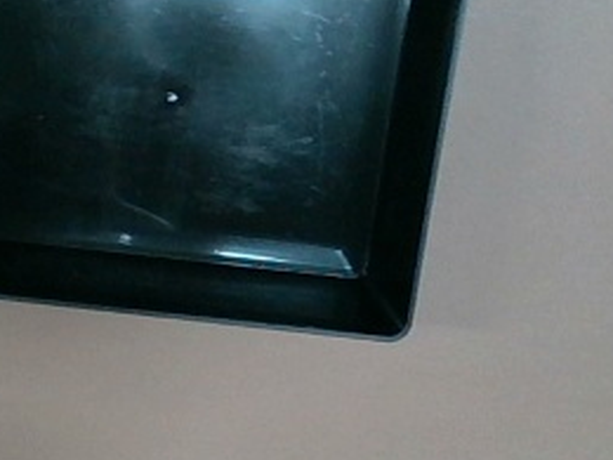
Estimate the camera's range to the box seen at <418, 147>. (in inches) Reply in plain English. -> Depth: 23.1 in.
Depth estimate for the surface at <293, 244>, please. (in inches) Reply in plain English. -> I'd say 25.7 in.
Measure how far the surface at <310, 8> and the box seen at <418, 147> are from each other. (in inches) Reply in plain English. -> Close to 4.8 in.
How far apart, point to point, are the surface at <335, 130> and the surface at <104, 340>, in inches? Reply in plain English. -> Just about 8.8 in.
